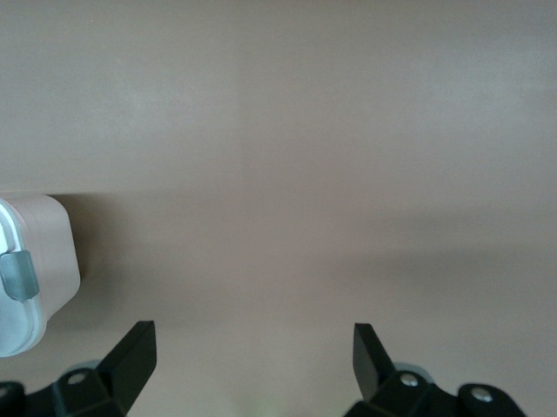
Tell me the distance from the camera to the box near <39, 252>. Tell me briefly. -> 0.479 metres from the camera.
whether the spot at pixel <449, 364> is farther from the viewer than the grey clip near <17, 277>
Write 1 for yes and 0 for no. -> 1
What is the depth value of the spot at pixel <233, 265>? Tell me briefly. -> I'd say 0.597 metres.
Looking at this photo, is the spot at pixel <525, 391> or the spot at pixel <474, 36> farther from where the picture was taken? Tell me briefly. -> The spot at pixel <525, 391>, I'd say.
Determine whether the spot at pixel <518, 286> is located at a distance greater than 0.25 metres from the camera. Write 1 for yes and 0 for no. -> 1
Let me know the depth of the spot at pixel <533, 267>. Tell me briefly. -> Close to 0.590 metres.
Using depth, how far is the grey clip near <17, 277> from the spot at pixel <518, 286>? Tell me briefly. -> Straight line: 0.785 metres.
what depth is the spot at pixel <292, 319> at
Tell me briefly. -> It's 0.615 metres away.
